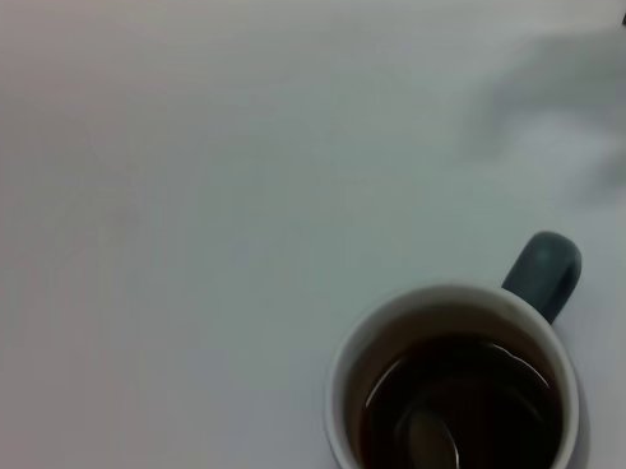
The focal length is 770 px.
In terms of depth, which comes first from the camera: the point at [363, 422] or the point at [216, 281]?
A) the point at [216, 281]
B) the point at [363, 422]
B)

The point at [112, 149] is further than the point at [555, 213] by how much?
A) 76mm
B) 124mm
A)

how far apart the point at [216, 281] and the point at [84, 295]
A) 38mm
B) 21mm
C) 128mm
D) 70mm
D)

